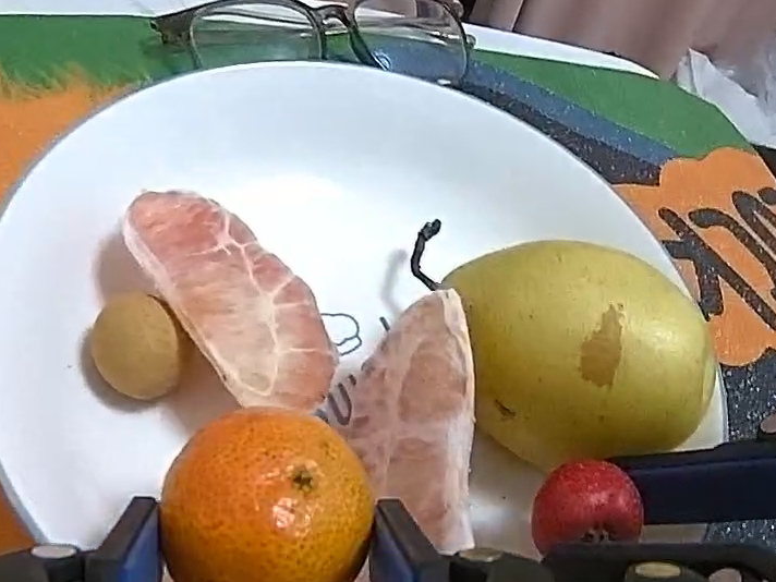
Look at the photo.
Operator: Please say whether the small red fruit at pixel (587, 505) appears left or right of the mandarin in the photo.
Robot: right
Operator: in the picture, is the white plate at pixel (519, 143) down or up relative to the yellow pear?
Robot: up
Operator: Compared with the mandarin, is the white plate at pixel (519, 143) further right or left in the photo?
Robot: right
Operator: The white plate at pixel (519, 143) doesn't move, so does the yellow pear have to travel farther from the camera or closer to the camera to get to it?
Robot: farther
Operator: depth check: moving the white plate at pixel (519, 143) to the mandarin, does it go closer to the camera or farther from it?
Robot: closer
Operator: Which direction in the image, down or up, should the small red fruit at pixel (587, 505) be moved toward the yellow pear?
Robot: up
